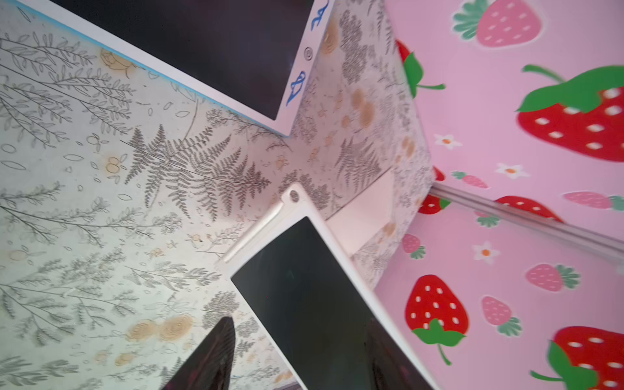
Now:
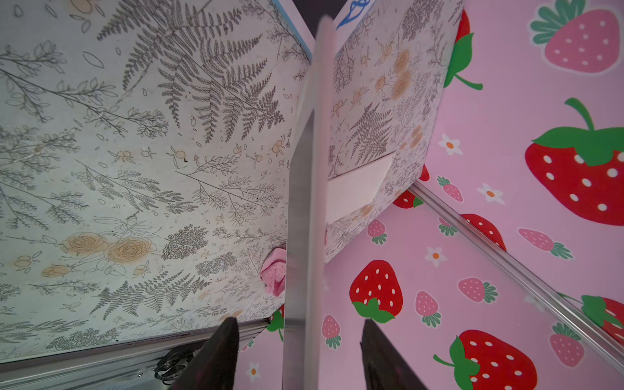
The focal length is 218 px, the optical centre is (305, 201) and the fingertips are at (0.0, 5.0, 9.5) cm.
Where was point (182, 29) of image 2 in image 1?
[175, 155]
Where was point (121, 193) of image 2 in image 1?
[160, 281]
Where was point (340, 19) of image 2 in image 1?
[286, 98]
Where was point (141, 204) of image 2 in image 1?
[176, 286]
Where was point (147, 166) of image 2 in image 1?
[173, 255]
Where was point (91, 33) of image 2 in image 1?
[121, 182]
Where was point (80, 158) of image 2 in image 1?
[127, 264]
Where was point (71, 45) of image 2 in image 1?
[110, 194]
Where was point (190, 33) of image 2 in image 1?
[181, 155]
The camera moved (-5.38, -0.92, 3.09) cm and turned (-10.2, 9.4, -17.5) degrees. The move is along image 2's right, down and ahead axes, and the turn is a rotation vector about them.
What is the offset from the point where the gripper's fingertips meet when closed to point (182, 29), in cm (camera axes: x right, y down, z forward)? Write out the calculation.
Same point in image 1: (175, 155)
Lens distortion: small
Without the rotation = (175, 155) rotated by (10.2, -9.4, 17.5) degrees = (140, 52)
Parallax in x = 140 − 182 = -42 px
Pixels from centre = 140 − 305 = -165 px
Depth = (focal length × move right − pixels from centre × move ahead) / parallax = (218 × (-5.38) − (-165) × 3.09) / (-42) = (-1172.84 − (-509.85)) / (-42) = -662.99 / (-42) = 15.8 cm
Right of the camera ≈ -8.9 cm
Down from the camera ≈ -11.7 cm
Offset = (right, down, depth) − fingertips = (-8.9, -11.7, 15.8) − (0.0, 5.0, 9.5) = (-8.9, -16.7, 6.3) cm
Is that point where the fingertips would close? no
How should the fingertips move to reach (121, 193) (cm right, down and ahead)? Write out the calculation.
Same point in image 1: (160, 281)
Lens distortion: small
Without the rotation = (160, 281) rotated by (10.2, -9.4, 17.5) degrees = (94, 191)
Parallax in x = 94 − 121 = -27 px
Pixels from centre = 94 − 305 = -211 px
Depth = (focal length × move right − pixels from centre × move ahead) / parallax = (218 × (-5.38) − (-211) × 3.09) / (-27) = (-1172.84 − (-651.99)) / (-27) = -520.85 / (-27) = 19.3 cm
Right of the camera = (x − centre x) × depth / focal length = (121 − 305) × 19.3 / 218 = -16.3 cm
Down from the camera = (y − centre y) × depth / focal length = (193 − 201) × 19.3 / 218 = -0.7 cm
Offset = (right, down, depth) − fingertips = (-16.3, -0.7, 19.3) − (0.0, 5.0, 9.5) = (-16.3, -5.7, 9.8) cm
Is that point where the fingertips would close? no
